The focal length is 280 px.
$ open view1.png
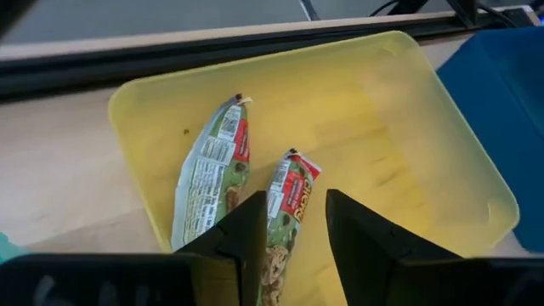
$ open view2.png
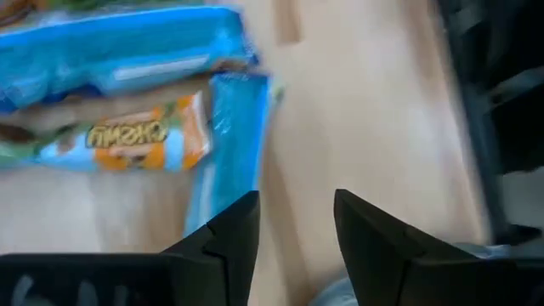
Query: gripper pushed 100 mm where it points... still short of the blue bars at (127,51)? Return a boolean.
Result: False
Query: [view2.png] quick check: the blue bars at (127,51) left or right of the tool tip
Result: left
